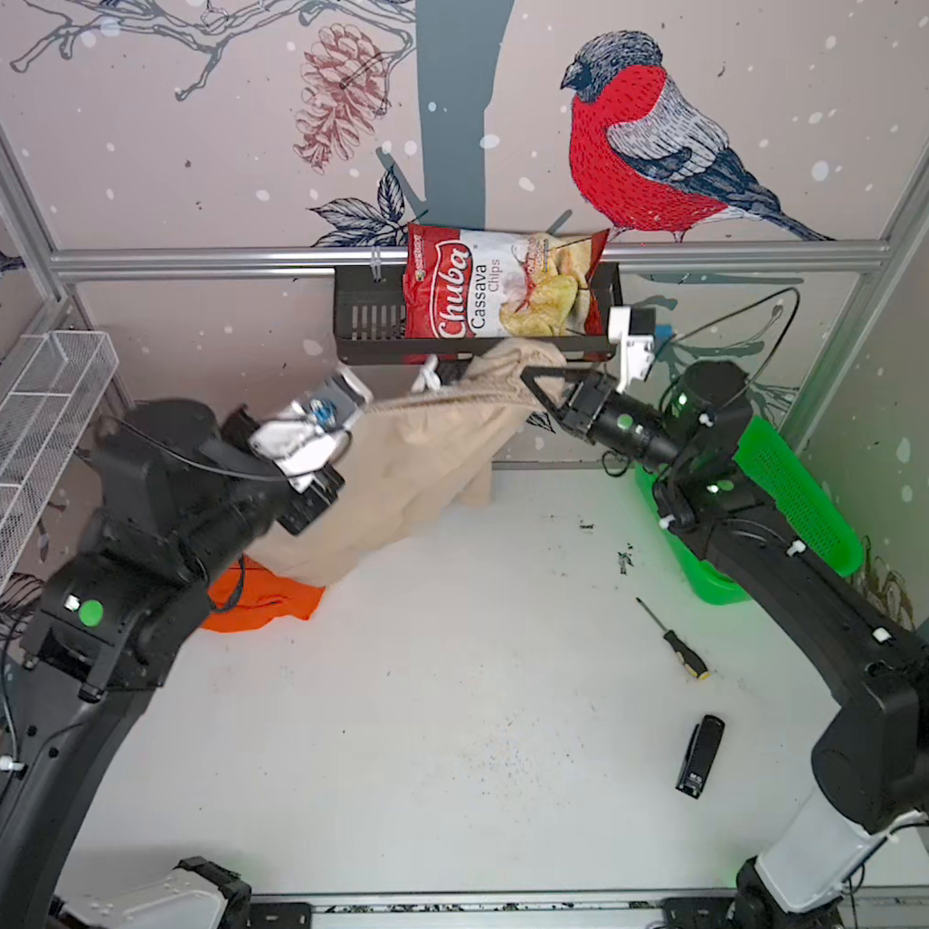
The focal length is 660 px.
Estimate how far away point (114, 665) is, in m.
0.372
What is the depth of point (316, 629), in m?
1.008
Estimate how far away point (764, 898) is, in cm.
65.6
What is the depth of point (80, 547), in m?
0.421
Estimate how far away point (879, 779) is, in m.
0.460
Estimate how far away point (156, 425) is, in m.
0.394
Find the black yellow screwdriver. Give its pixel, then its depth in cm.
(691, 663), 95.9 cm
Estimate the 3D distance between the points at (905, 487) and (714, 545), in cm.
53.8
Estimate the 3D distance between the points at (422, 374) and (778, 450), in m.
0.797
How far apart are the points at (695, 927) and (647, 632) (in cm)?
38.8
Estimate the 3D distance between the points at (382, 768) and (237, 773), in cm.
19.3
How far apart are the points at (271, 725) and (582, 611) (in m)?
0.498
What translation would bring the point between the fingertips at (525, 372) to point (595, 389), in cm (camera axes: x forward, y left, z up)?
-7.1, -6.0, -3.3
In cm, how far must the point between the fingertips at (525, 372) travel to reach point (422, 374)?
13.1
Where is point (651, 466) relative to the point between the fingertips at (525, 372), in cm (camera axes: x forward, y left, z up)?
-5.7, -12.0, -10.9
